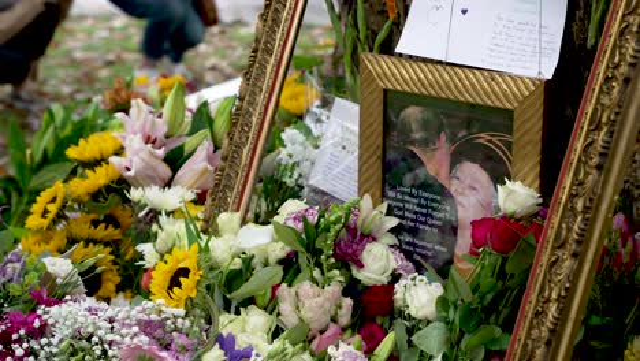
distance camera point (103, 235)
Measure in m. No need to be exact.
2.4 m or so.
Quick one: depth of the handwritten note near (339, 153), in m? No need to be exact.
2.3 m or so.
I need to know if the framed photograph near (443, 149) is closer than 3 m to the camera. (Y/N)
Y
Camera distance of the white chrysanthemum near (162, 197), in m? No need to be exact.
Roughly 2.4 m from the viewpoint.
Give me the direct distance from the yellow sunflower near (177, 276) to point (103, 235). Measure in m. No need to be exact.
roughly 0.3 m
Estimate how far from the lens the yellow sunflower near (177, 276) is. Measure in m. No need to be exact.
The camera is 2.1 m from the yellow sunflower near (177, 276).
Please give distance of the framed photograph near (443, 149) from the white chrysanthemum near (162, 197). Measure in m. No need to be exact.
Somewhere around 0.4 m.
Depth reading at point (538, 4), in m? No need to be exact.
Estimated at 2.0 m.
